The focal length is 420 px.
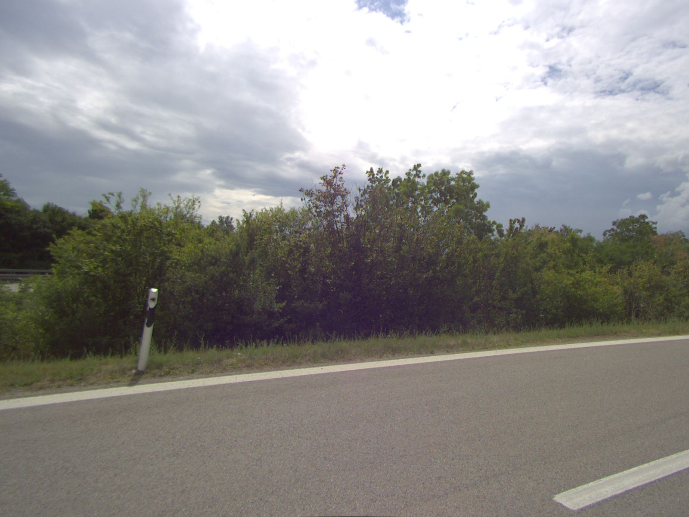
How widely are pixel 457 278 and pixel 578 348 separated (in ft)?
22.2

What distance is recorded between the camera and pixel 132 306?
11056 millimetres

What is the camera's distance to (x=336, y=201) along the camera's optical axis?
1315 centimetres

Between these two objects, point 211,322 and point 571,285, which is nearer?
point 211,322

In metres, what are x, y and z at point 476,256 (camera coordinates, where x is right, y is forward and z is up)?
(5.18, 16.53, 0.06)

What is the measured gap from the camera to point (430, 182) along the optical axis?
2240 cm

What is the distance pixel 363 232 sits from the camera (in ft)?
45.3

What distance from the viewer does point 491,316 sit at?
1605 cm

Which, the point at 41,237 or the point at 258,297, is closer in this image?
the point at 258,297

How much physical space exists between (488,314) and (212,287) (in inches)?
396

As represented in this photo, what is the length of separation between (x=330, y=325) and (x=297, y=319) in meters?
1.36

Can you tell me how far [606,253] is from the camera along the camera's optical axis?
193 ft

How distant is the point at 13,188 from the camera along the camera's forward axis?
53007 mm

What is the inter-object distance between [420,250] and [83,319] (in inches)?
368

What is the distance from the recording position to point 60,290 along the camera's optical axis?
37.5 ft

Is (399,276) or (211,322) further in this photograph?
(399,276)

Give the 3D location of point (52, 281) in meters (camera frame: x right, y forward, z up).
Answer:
(-7.29, 10.78, -0.55)

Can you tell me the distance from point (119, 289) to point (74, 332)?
149cm

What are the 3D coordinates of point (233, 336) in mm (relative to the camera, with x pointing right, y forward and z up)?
(-2939, 11343, -1993)

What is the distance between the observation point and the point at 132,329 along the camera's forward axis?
1063 cm

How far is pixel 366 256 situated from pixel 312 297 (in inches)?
79.9

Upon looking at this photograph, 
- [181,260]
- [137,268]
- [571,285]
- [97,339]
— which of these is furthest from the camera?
[571,285]

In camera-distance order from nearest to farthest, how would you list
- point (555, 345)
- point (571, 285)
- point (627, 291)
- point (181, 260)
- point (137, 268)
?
point (555, 345)
point (137, 268)
point (181, 260)
point (571, 285)
point (627, 291)
